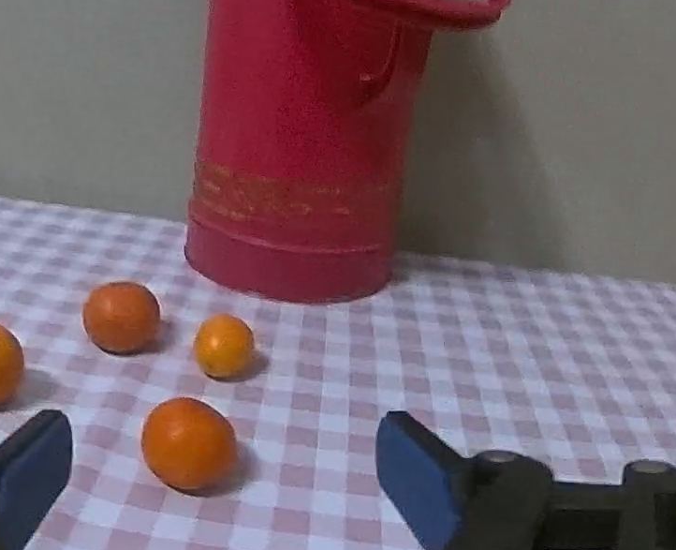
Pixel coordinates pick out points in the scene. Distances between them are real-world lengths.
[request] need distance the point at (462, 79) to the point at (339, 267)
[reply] Roughly 8.3 inches
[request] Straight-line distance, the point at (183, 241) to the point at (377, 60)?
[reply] Roughly 8.4 inches
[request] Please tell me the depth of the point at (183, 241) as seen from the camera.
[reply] Roughly 20.7 inches
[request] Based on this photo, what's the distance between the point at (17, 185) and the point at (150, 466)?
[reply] Roughly 16.6 inches
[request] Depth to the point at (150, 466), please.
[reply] Roughly 10.7 inches
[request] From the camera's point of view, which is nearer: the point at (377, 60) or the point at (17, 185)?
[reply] The point at (377, 60)
